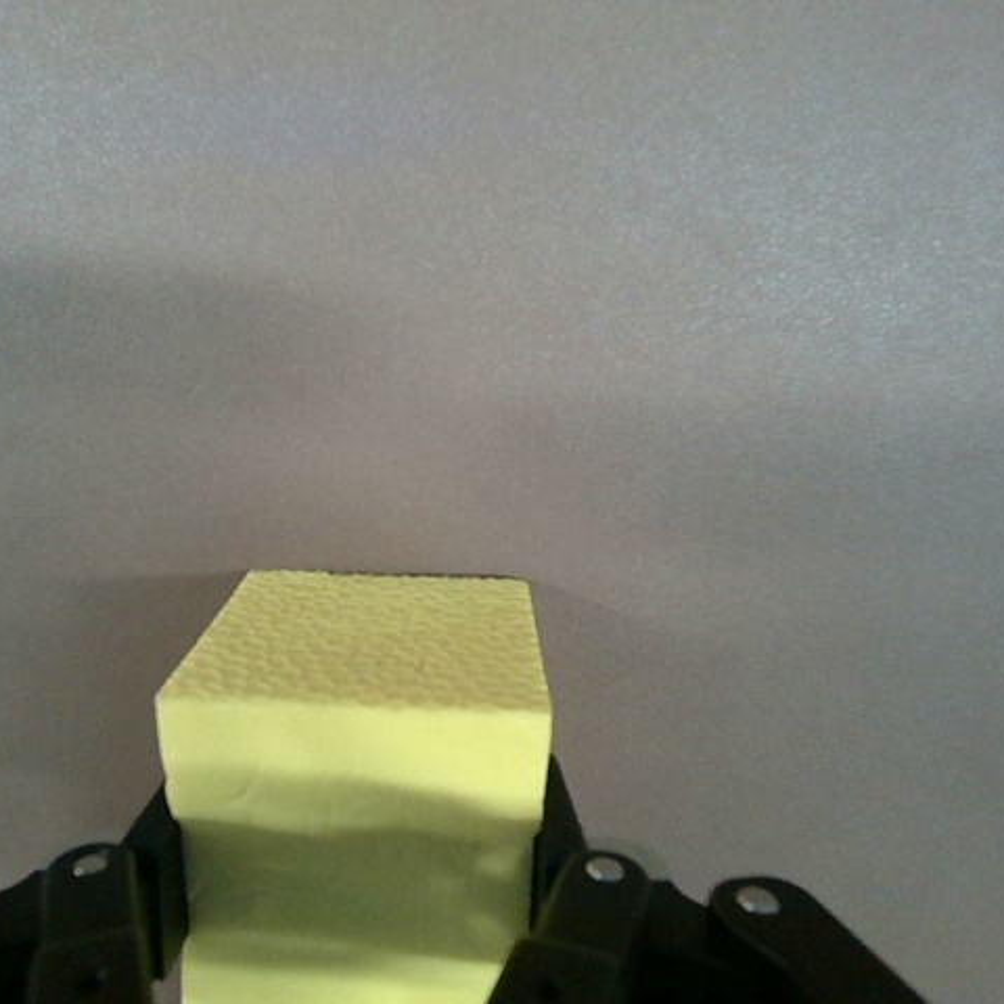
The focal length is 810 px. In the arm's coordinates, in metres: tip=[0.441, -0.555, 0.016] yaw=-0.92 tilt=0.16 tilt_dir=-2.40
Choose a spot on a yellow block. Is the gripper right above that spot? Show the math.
Yellow block: pixel (360, 787)
Where the gripper would land: (369, 817)
Gap right in the picture ≈ 0.000 m
Gap up in the picture ≈ 0.029 m
Picture right, in the arm's axes = (cos(yaw), sin(yaw)) = (cos(-0.92), sin(-0.92)) = (0.606, -0.796)
Picture up, in the arm's axes = (-sin(yaw), cos(yaw)) = (0.796, 0.606)
Move = gap right × picture right + gap up × picture up = 0.000 × (0.606, -0.796) + 0.029 × (0.796, 0.606) = (0.023, 0.018) m
New position = tip + move = (0.441, -0.555) + (0.023, 0.018) = (0.464, -0.537) m
Length of the move = √(0.023² + 0.018²) = 0.029 m
Lined up (within 0.02 m)? 0.029 ≥ 0.02, so no
